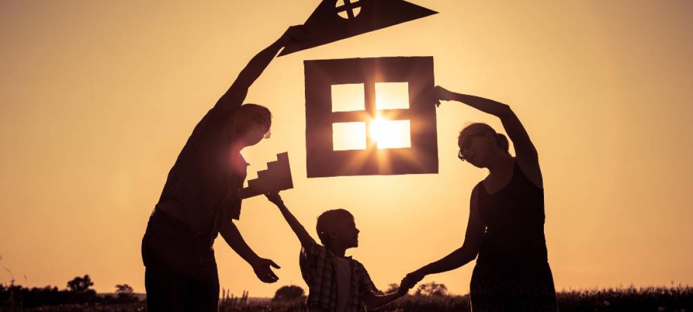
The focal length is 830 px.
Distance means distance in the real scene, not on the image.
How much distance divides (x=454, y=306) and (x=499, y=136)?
476cm

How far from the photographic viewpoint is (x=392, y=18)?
529cm

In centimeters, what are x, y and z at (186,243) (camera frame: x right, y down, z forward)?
(-70, 38, 365)

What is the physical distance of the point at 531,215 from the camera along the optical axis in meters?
4.07

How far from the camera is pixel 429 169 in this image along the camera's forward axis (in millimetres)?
5691

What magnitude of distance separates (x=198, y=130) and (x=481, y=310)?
166 cm

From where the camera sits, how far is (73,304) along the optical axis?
12.6 m

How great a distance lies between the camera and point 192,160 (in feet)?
12.3

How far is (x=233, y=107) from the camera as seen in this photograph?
12.9 ft

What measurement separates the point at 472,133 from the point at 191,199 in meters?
1.49

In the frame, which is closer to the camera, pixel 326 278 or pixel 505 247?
pixel 505 247

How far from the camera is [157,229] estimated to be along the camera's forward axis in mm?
3609

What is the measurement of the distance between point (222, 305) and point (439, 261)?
12.1ft

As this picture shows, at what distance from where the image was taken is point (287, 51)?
498cm

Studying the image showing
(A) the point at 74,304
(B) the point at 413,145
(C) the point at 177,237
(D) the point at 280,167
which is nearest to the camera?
(C) the point at 177,237

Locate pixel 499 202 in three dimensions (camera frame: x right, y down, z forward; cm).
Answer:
(76, 23, 413)

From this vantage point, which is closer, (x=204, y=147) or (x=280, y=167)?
(x=204, y=147)

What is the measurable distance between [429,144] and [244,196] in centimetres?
153

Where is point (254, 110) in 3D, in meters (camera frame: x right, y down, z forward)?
(-0.44, -0.22, 3.96)

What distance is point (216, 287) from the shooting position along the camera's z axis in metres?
3.84

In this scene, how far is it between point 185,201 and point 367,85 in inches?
95.3

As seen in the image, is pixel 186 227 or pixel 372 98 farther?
pixel 372 98

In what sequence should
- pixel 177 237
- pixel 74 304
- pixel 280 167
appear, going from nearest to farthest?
1. pixel 177 237
2. pixel 280 167
3. pixel 74 304
